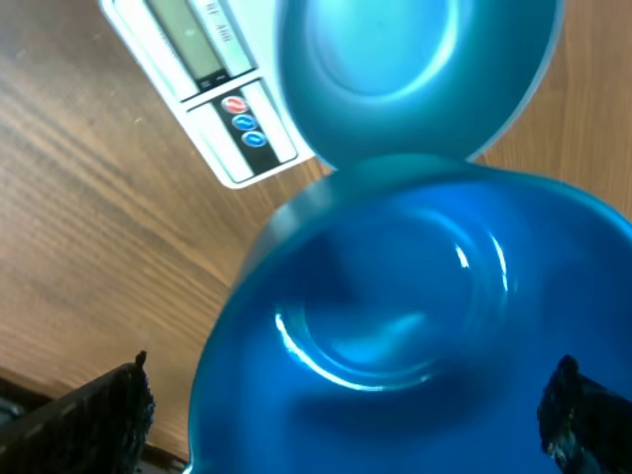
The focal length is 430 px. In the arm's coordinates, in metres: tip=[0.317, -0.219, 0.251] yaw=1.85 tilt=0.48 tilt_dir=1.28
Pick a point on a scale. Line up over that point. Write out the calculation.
Scale: at (199, 41)
Going straight down, the gripper lands at: (199, 59)
Offset right in the picture ≈ 0.002 m
Offset up in the picture ≈ 0.011 m
Picture right, in the arm's axes = (cos(yaw), sin(yaw)) = (cos(1.85), sin(1.85)) = (-0.276, 0.961)
Picture up, in the arm's axes = (-sin(yaw), cos(yaw)) = (-0.961, -0.276)
Move = offset right * picture right + offset up * picture up = 0.002 * (-0.276, 0.961) + 0.011 * (-0.961, -0.276) = (-0.011, -0.001) m
Goal = tip + move = (0.317, -0.219) + (-0.011, -0.001) = (0.306, -0.220) m
Length of the move = sqrt((-0.011)^2 + (-0.001)^2) = 0.011 m
Already lined up (within 0.02 m)? 0.011 < 0.02, so yes
